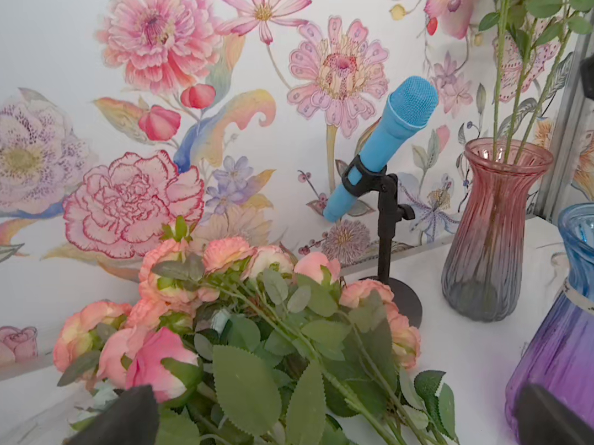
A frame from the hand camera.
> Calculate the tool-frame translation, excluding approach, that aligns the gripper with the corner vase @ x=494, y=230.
19.3cm right and 15.1cm down
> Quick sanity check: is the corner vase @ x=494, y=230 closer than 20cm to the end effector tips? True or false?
false
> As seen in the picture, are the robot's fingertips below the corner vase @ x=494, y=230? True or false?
true
